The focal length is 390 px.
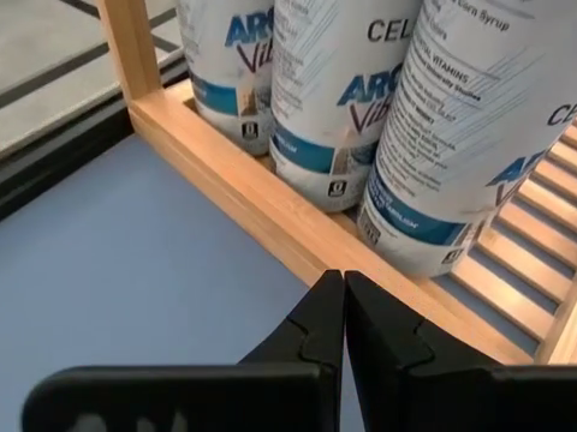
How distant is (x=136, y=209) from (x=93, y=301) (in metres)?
0.055

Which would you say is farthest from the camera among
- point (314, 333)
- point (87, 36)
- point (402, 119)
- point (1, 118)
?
point (87, 36)

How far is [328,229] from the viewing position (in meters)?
0.176

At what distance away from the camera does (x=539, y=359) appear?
16.6 cm

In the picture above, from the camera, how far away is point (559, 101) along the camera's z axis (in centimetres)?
10.0

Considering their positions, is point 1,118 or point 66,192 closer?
point 66,192

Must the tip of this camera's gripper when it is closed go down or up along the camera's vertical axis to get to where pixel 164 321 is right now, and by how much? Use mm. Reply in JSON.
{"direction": "down", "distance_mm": 26}

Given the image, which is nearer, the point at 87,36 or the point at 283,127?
the point at 283,127

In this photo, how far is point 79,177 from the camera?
0.220m

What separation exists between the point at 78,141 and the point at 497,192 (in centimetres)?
20.8

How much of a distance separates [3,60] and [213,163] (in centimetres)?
189.7

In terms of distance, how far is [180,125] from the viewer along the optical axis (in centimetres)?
20.7

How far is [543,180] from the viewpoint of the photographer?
0.245 m

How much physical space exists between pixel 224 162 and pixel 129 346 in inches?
3.65

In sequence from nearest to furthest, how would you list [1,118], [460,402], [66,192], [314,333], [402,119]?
[460,402] → [314,333] → [402,119] → [66,192] → [1,118]

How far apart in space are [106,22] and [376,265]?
16.9cm

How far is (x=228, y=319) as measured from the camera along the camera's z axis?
0.572 feet

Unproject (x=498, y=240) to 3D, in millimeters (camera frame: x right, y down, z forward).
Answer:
(117, 14, 211)

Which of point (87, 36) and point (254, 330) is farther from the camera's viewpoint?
point (87, 36)

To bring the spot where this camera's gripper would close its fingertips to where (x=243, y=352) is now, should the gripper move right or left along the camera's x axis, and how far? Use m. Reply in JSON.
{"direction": "left", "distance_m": 0.034}

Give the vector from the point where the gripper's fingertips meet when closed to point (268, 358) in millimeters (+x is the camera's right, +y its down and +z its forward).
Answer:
(-18, 2, -49)

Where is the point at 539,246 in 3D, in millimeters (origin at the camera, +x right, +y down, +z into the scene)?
(143, 18, 214)

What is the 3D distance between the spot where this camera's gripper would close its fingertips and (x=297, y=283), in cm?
8.2

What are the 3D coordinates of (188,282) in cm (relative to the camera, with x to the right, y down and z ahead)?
(-4.7, 3.1, 18.4)

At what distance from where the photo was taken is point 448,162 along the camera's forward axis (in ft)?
0.411

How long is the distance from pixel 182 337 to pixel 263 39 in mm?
131

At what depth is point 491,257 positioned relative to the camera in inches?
8.19
